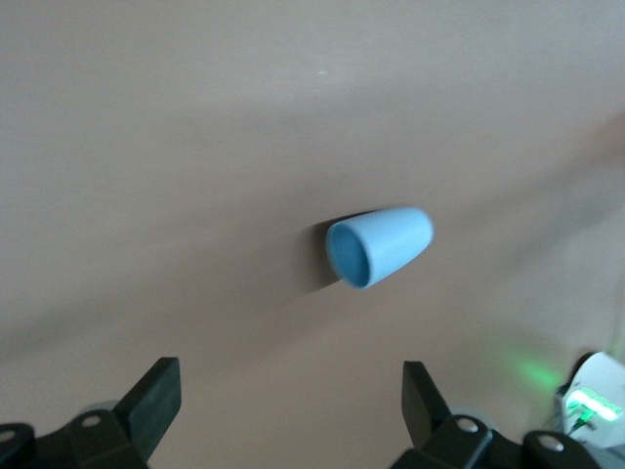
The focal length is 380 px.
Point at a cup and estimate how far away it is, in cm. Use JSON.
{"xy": [372, 244], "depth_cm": 37.8}
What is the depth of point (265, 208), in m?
0.395
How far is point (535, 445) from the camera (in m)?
0.097
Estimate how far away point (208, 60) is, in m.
0.338
